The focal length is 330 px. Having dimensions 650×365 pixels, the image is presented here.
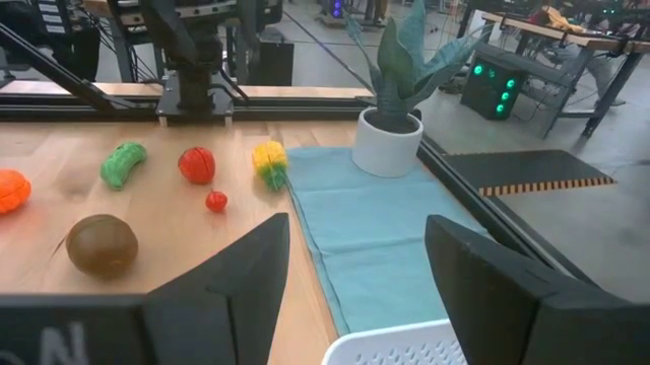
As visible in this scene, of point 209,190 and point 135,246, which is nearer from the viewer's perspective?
point 135,246

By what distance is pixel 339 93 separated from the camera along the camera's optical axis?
750 millimetres

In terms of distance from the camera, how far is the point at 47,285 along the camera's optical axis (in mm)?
289

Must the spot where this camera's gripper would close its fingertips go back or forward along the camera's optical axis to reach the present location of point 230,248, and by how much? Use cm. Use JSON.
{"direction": "back", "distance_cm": 2.8}

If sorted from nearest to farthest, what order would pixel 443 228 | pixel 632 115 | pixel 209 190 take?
pixel 443 228
pixel 209 190
pixel 632 115

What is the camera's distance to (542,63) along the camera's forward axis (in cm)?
282.5

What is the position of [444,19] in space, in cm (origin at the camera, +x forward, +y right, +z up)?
(395.9, 145.8, 193.8)

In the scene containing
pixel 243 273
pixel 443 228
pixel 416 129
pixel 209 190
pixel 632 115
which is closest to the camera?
pixel 243 273

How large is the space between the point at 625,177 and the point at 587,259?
1.235 m

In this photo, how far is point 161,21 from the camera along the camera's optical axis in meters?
0.333

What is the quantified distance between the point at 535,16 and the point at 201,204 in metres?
3.459

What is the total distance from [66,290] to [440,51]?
19.49 inches

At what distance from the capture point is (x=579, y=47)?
2.540 meters

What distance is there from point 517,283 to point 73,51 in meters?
2.220

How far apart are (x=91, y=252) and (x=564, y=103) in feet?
10.920

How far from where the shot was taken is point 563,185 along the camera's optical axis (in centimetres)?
220.1

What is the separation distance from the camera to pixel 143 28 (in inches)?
13.95

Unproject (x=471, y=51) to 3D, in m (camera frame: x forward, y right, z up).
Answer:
(0.441, 0.199, 0.174)

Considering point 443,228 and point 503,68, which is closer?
point 443,228

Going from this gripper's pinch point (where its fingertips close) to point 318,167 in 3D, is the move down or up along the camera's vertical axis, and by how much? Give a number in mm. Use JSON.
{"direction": "up", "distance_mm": 37}

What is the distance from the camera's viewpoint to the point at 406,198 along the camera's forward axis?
46.0 cm

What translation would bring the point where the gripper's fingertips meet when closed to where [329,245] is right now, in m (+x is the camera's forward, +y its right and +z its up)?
(0.258, -0.004, -0.055)

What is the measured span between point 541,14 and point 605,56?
60.8 cm

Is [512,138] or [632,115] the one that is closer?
[512,138]

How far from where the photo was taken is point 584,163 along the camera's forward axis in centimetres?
249.1

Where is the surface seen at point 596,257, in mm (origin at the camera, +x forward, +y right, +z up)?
(1653, 1382, -391)

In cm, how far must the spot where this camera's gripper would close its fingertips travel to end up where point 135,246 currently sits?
27.4
